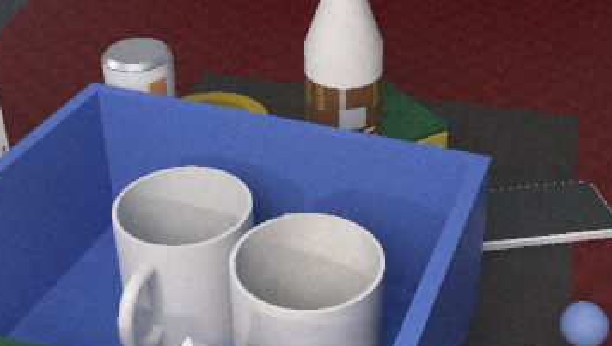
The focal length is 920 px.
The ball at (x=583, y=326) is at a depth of 60.0 cm.
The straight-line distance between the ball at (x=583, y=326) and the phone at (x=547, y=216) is 14.2 cm.
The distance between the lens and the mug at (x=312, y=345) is 51.3 cm.
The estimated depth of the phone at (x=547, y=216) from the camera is 72.6 cm.
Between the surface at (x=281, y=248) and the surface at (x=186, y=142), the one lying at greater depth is the surface at (x=186, y=142).
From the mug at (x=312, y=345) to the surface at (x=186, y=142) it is 21.5 cm.
